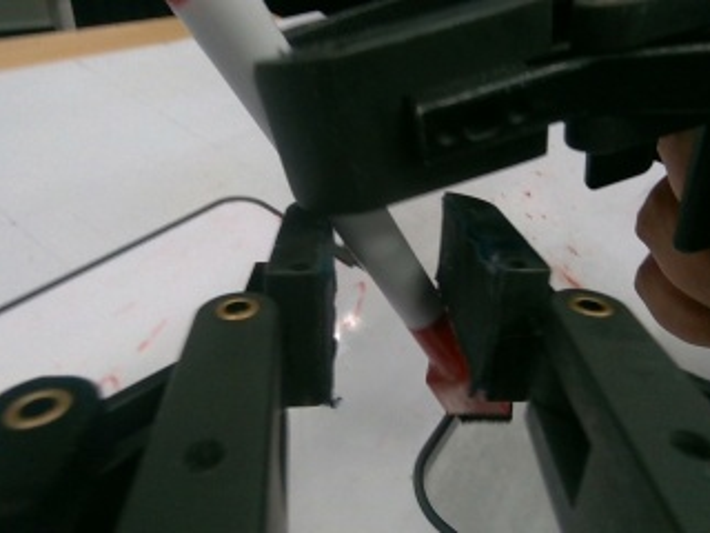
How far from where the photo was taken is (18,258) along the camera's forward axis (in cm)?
21.2

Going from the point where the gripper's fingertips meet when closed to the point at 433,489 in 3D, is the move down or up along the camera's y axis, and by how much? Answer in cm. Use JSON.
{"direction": "down", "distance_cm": 8.3}

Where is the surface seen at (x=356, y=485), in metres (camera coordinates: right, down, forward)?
(0.000, 0.074, 0.162)

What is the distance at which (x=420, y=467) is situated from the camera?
0.170 meters

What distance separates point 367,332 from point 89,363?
0.357 feet

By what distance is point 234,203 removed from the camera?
0.862 feet

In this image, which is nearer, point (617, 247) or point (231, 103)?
point (617, 247)

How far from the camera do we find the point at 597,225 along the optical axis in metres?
0.321

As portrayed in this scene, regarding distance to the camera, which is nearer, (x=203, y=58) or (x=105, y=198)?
(x=105, y=198)

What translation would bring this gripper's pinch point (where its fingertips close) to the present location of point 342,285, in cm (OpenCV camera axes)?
(-1.2, 1.4, 12.3)

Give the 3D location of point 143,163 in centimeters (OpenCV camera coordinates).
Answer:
(-12.3, -6.0, 28.0)

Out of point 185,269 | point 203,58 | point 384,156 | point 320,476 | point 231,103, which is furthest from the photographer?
point 203,58

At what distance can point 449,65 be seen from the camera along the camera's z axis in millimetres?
63

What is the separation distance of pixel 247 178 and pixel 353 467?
18.4 cm

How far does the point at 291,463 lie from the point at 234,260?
102 mm

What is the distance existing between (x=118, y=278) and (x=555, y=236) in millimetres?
249

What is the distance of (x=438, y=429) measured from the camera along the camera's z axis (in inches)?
7.18

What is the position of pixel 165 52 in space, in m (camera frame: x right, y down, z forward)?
(-0.157, -0.177, 0.399)

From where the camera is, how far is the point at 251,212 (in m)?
0.260

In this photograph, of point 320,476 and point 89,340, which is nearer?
point 320,476

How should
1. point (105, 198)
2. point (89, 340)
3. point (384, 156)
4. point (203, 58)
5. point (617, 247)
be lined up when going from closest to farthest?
1. point (384, 156)
2. point (89, 340)
3. point (105, 198)
4. point (617, 247)
5. point (203, 58)

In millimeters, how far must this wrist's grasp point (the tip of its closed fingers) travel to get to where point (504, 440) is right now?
121

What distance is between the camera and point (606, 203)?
346 mm

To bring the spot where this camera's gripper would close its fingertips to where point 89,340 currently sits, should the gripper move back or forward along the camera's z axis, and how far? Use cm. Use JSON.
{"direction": "forward", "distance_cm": 7.7}

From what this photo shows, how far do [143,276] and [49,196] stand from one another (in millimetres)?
81

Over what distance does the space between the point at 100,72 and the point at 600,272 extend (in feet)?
1.213

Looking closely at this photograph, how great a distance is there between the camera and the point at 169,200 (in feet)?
0.852
